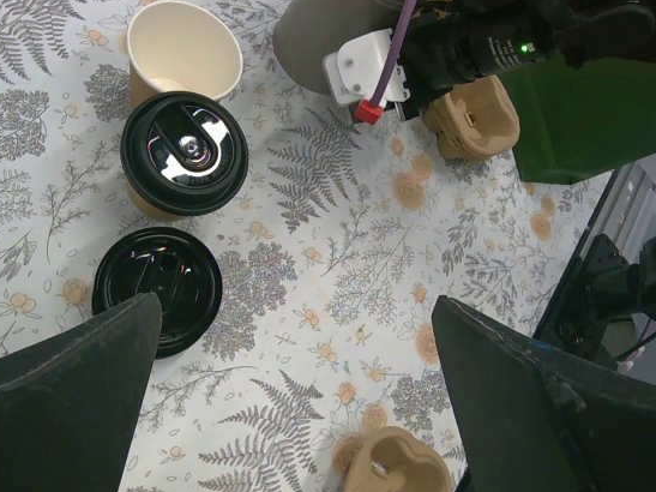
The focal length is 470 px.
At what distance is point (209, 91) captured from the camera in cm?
41.2

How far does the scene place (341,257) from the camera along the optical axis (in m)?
0.478

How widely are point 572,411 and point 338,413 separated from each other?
1.240 ft

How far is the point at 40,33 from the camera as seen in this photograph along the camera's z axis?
0.390 m

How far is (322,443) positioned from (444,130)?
0.359 m

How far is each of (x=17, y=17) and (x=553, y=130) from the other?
59.6 cm

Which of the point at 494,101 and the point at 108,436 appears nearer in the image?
the point at 108,436

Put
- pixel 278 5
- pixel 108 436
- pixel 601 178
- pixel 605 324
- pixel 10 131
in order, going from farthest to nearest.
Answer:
1. pixel 601 178
2. pixel 605 324
3. pixel 278 5
4. pixel 10 131
5. pixel 108 436

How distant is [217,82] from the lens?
395 mm

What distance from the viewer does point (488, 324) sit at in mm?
117

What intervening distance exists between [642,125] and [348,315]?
1.240 ft

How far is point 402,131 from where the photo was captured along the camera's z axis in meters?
0.568

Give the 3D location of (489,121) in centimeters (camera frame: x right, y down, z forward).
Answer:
(19.8, -15.2, 58.8)

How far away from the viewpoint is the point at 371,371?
0.460 meters

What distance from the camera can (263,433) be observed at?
0.393 meters

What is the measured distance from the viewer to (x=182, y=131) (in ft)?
1.035

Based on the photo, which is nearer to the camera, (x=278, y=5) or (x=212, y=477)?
(x=212, y=477)

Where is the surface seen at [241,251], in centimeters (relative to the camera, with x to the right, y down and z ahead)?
(-7.9, 0.5, 42.7)

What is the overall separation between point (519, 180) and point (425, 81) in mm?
299

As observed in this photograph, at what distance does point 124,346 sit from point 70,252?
0.282 meters

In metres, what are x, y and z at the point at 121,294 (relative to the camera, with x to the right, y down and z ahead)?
(-0.145, 0.034, 0.321)

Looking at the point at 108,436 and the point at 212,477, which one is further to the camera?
the point at 212,477

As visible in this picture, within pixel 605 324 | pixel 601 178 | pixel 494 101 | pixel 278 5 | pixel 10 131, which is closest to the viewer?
pixel 10 131
